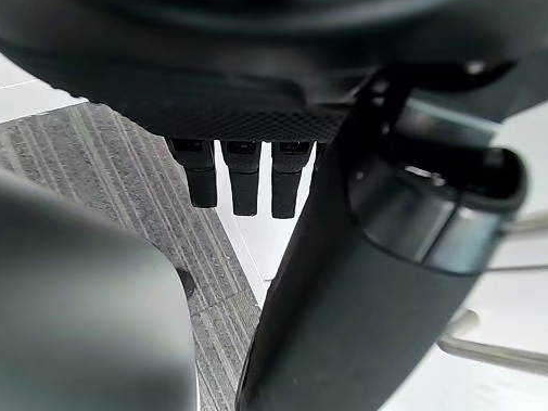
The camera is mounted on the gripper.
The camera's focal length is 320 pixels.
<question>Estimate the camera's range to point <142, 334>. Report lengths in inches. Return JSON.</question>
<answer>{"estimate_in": 2.8}</answer>
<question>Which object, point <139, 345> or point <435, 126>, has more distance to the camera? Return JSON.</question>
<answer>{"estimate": "point <139, 345>"}</answer>
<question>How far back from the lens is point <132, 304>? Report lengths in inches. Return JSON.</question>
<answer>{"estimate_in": 3.1}</answer>
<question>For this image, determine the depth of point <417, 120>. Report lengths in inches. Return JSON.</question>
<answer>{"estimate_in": 1.7}</answer>
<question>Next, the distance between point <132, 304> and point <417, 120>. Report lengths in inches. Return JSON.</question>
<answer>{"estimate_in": 2.9}</answer>
